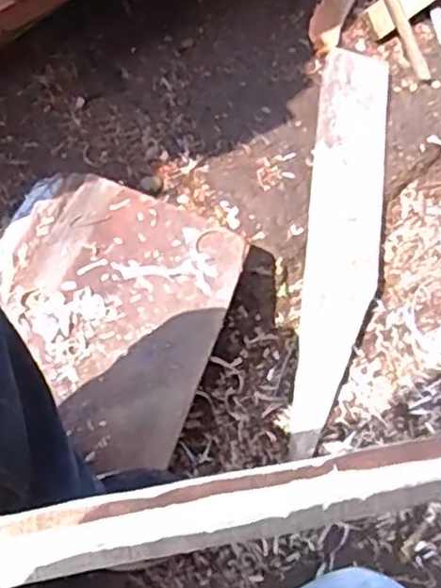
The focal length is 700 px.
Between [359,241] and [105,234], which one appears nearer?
[105,234]

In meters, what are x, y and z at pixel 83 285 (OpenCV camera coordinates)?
(-0.173, -0.011, 0.880)

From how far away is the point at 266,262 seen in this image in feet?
3.413

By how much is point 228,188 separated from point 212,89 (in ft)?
0.615

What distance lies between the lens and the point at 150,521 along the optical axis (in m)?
0.295

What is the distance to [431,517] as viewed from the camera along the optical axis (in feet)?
3.088

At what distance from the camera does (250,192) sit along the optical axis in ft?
3.610

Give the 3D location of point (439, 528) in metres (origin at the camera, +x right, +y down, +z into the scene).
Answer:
(0.290, 0.311, 0.930)

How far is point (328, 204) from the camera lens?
1.116m

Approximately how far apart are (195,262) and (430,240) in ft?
1.560

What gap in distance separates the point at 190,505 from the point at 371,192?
90.4cm

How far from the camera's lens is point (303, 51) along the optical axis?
1.214 m

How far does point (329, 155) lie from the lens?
1.125m

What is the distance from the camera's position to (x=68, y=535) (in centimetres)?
29.2

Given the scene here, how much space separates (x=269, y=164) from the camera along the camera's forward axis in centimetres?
113.1

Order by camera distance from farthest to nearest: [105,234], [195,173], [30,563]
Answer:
[195,173], [105,234], [30,563]

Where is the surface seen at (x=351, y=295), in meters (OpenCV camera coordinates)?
(0.202, 0.002, 1.089)

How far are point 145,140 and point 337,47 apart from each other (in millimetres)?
368

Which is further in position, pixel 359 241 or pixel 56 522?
pixel 359 241

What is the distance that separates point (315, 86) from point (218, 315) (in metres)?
0.518

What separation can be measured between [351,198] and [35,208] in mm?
493

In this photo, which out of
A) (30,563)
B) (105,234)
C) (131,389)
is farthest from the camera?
(105,234)

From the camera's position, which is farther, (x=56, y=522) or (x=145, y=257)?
(x=145, y=257)
